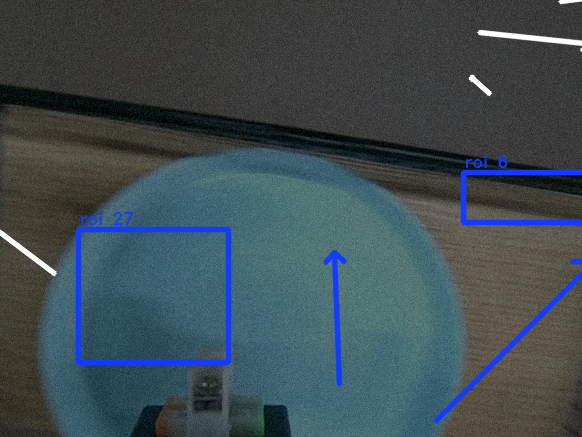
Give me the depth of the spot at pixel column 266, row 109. approx. 38.3 centimetres
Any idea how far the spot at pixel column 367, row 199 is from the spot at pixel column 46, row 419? approx. 18.4 centimetres
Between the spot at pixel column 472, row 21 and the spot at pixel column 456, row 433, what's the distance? approx. 28.7 centimetres
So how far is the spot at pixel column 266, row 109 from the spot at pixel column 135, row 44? approx. 10.5 centimetres
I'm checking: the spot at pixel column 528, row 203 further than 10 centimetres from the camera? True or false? true
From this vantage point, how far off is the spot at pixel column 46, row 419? approx. 23.2 centimetres
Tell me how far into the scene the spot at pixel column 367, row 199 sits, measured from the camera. approx. 22.7 centimetres
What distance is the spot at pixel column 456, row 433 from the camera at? approx. 26.3 centimetres
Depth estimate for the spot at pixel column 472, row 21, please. approx. 38.9 centimetres
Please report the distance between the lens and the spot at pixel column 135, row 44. approx. 36.5 centimetres
